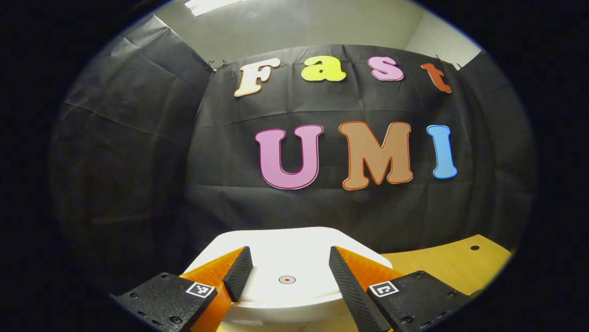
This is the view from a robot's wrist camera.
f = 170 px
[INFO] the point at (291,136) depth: 66 centimetres
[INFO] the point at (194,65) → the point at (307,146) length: 87 centimetres
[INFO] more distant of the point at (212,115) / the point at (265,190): the point at (212,115)
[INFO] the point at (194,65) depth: 64 centimetres
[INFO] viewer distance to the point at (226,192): 70 centimetres
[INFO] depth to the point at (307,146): 64 centimetres
